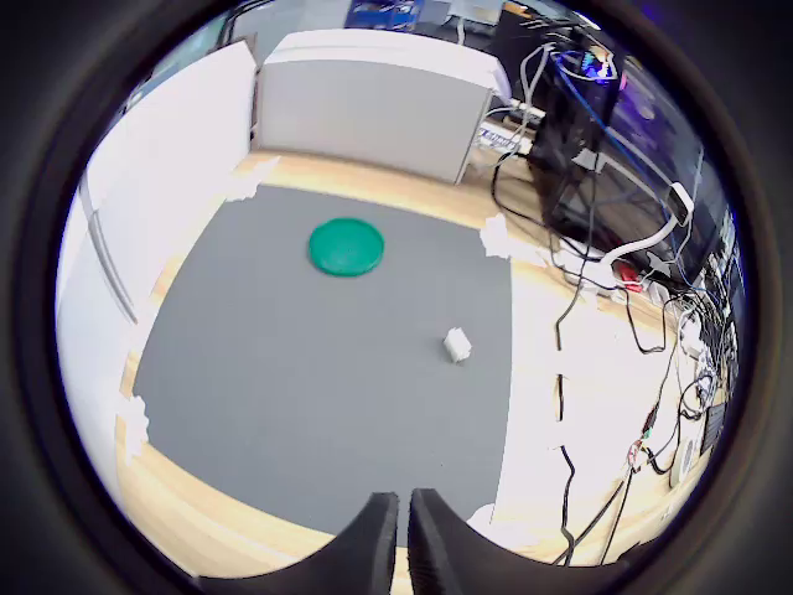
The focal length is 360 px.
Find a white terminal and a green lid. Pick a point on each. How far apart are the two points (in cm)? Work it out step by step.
White terminal: pixel (459, 346), depth ≈ 32.4 cm
Green lid: pixel (345, 247), depth ≈ 38.1 cm
Gap across the image ≈ 15.3 cm
Depth gap = 38.1 − 32.4 = 5.7 cm
Distance = √(gap across the image² + depth gap²) = √(15.3² + 5.7²) = 16.3 cm
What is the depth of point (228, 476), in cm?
22.8
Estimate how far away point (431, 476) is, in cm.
26.8
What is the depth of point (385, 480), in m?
0.260
